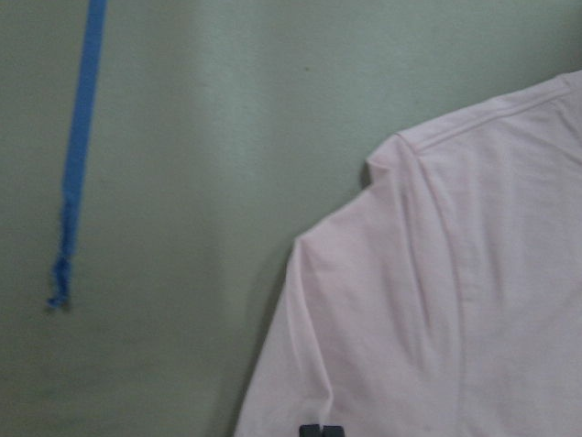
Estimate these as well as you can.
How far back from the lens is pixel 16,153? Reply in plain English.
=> Approximately 21.2 centimeters.
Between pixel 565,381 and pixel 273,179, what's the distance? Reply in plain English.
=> ~19.3 centimeters
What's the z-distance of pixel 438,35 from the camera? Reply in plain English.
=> The camera is 27.7 centimeters from pixel 438,35.
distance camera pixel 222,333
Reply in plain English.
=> Roughly 20.6 centimeters.
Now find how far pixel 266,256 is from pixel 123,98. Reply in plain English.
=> It comes to 11.5 centimeters.
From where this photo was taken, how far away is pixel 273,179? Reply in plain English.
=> 23.2 centimeters or so.
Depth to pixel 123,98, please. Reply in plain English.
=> I'd say 22.9 centimeters.
